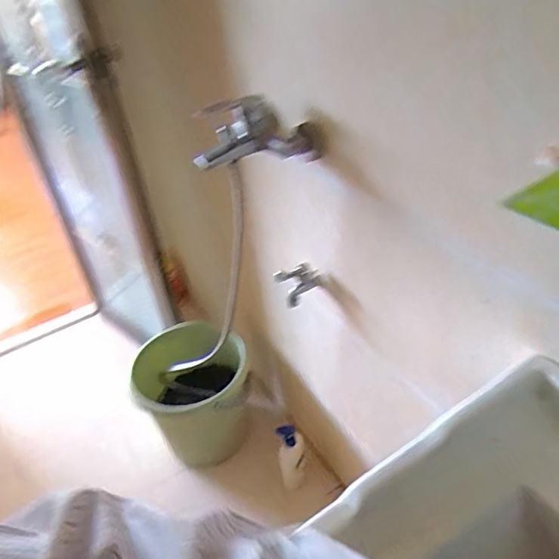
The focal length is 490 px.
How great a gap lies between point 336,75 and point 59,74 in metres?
0.633

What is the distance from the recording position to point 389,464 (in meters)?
0.476

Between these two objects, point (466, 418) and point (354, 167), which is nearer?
point (466, 418)

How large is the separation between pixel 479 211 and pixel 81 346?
1701mm

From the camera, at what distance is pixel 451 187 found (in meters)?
0.626

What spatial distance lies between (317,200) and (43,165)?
2157 millimetres

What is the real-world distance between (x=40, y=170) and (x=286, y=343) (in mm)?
2018

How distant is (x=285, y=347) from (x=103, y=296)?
1.139m

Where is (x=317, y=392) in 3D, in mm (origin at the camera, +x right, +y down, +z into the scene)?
(89, 263, 1129)

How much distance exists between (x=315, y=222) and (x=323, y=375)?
0.403m

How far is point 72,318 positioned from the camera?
188.6cm

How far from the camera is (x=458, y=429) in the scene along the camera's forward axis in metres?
0.491

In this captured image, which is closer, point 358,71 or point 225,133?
point 225,133

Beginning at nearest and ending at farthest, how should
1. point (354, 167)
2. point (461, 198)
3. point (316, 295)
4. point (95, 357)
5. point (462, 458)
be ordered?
1. point (462, 458)
2. point (461, 198)
3. point (354, 167)
4. point (316, 295)
5. point (95, 357)

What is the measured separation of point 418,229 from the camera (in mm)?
731

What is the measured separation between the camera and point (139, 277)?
201.4 centimetres

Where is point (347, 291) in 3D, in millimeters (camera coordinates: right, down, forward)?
(132, 23, 939)

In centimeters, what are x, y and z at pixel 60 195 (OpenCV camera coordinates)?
(-112.2, -43.1, 248.2)

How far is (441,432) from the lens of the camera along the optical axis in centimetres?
49.0

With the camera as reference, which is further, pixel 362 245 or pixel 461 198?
pixel 362 245

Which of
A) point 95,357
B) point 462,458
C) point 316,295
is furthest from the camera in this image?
point 95,357

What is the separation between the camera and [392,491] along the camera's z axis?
0.467m

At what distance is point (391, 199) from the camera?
2.470 ft
